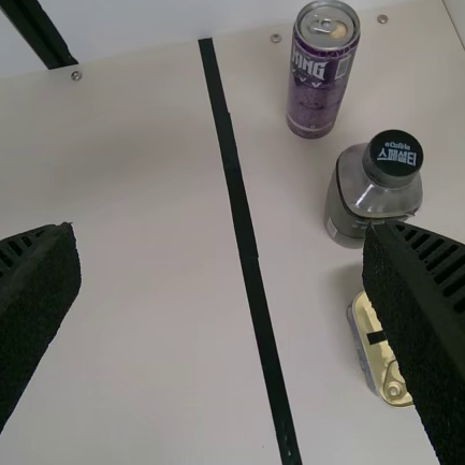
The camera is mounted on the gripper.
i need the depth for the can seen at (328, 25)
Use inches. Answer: about 13.9 in
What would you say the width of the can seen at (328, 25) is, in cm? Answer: about 5.2 cm
